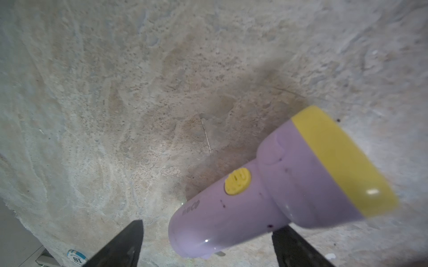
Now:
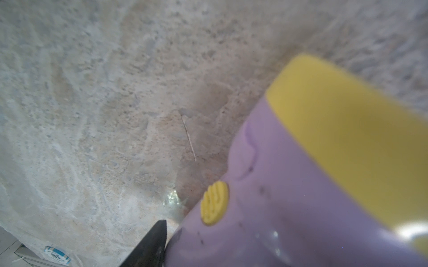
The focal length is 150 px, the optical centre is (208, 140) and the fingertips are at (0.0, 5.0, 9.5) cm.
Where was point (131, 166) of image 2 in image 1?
[160, 161]
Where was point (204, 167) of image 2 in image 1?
[217, 157]
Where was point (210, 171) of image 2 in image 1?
[221, 161]
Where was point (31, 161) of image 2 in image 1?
[76, 163]
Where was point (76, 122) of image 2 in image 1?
[121, 128]
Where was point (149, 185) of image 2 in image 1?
[173, 177]
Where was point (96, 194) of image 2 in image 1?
[127, 189]
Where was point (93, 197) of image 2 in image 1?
[123, 192]
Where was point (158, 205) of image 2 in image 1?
[179, 194]
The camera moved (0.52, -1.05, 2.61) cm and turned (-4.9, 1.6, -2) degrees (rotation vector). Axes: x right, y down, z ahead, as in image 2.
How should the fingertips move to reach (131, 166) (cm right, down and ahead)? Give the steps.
Match in image 1: (160, 161)
Lens distortion: small
Corrected for the turn = (160, 161) rotated by (4.9, -1.6, 2) degrees = (155, 146)
Parallax in x = 155 − 131 = 24 px
Pixels from centre = 155 − 208 = -53 px
Depth = (focal length × move right − pixels from centre × move ahead) / parallax = (150 × 0.52 − (-53) × 2.61) / 24 = (78 − (-138.33)) / 24 = 216.33 / 24 = 9.0 cm
Right of the camera = (x − centre x) × depth / focal length = (131 − 208) × 9.0 / 150 = -4.6 cm
Down from the camera = (y − centre y) × depth / focal length = (166 − 140) × 9.0 / 150 = 1.6 cm
Offset = (right, down, depth) − fingertips = (-4.6, 1.6, 9.0) − (0.0, 5.0, 9.5) = (-4.6, -3.4, -0.5) cm
Between the fingers? no
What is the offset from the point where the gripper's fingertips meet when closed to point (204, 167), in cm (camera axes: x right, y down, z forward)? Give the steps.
Match in image 1: (217, 157)
Lens distortion: small
Corrected for the turn = (217, 157) rotated by (4.9, -1.6, 2) degrees = (212, 144)
Parallax in y = 144 − 167 = -23 px
Pixels from centre = 144 − 140 = 4 px
Depth = (focal length × move down − pixels from centre × move ahead) / parallax = (150 × (-1.05) − 4 × 2.61) / (-23) = (-157.5 − 10.44) / (-23) = -167.94 / (-23) = 7.3 cm
Right of the camera = (x − centre x) × depth / focal length = (204 − 208) × 7.3 / 150 = -0.2 cm
Down from the camera = (y − centre y) × depth / focal length = (167 − 140) × 7.3 / 150 = 1.3 cm
Offset = (right, down, depth) − fingertips = (-0.2, 1.3, 7.3) − (0.0, 5.0, 9.5) = (-0.2, -3.7, -2.2) cm
Between the fingers? no
